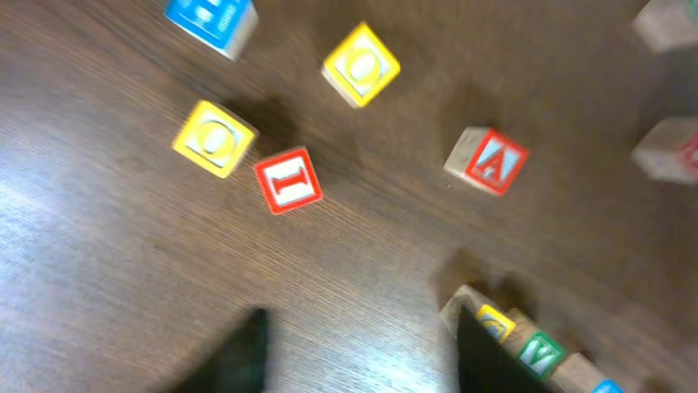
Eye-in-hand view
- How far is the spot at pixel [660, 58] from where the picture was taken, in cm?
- The camera is 23.9 cm from the spot at pixel [660, 58].
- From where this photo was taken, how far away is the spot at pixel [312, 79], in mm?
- It's about 214 mm away.
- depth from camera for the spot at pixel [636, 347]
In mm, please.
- Estimated at 288 mm.
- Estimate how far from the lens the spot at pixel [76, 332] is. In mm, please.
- Roughly 228 mm.
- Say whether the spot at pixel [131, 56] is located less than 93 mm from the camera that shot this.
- no
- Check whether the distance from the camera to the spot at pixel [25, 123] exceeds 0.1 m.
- yes
